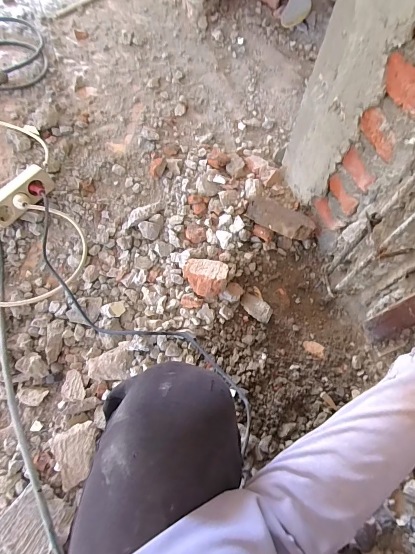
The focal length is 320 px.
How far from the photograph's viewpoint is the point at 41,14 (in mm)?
1081

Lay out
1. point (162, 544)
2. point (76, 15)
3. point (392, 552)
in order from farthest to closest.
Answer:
point (76, 15) → point (392, 552) → point (162, 544)

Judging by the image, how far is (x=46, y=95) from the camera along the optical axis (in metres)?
0.923

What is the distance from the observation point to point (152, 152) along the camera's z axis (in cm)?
86.6

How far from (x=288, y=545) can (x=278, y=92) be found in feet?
3.612

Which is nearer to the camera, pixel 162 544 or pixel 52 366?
pixel 162 544

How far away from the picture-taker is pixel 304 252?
764 millimetres

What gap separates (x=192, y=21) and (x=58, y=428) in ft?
4.242

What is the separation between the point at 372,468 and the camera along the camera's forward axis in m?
0.274

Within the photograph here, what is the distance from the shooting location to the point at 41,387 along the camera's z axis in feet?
2.055

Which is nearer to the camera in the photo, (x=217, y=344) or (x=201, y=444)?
(x=201, y=444)

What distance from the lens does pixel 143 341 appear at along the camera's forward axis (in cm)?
61.7

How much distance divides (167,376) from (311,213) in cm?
59.6

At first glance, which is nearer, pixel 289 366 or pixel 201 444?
pixel 201 444

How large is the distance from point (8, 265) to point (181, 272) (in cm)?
38.4

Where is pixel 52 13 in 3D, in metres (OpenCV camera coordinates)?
(-0.530, -0.901, 1.087)

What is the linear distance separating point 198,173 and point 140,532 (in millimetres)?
756

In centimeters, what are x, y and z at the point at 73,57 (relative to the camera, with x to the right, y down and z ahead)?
(-42.4, -69.2, 100.4)

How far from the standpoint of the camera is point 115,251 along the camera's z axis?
738 mm

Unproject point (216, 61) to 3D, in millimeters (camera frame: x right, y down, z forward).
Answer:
(30, -709, 1047)

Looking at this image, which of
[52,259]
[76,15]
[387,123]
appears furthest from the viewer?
[76,15]

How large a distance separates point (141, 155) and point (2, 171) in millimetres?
357

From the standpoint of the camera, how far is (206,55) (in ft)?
3.453
